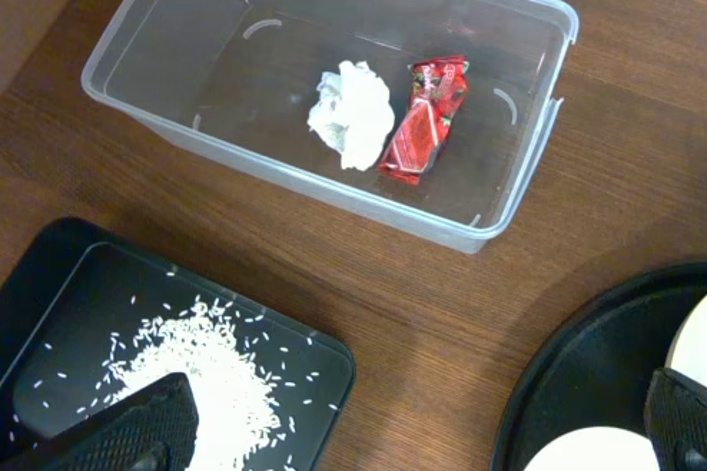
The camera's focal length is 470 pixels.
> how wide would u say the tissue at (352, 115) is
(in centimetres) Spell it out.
seven centimetres
